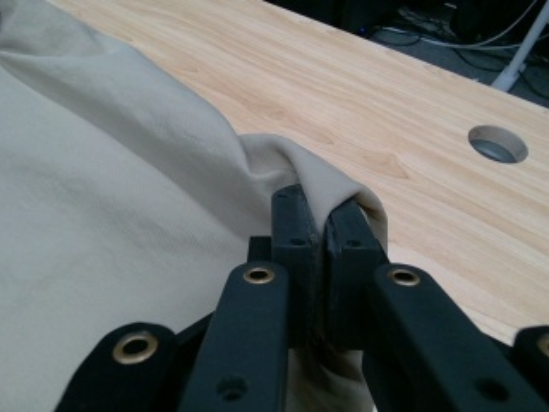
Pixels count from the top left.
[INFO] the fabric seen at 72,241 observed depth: 0.12 meters.
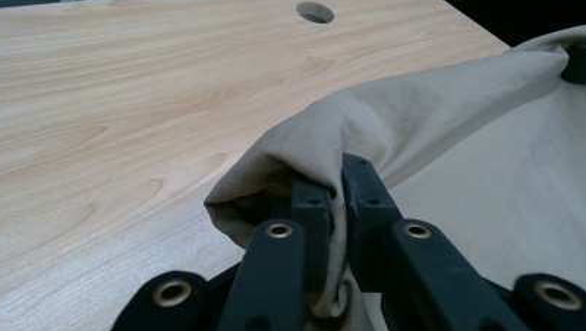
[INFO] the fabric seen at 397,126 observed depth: 0.14 meters.
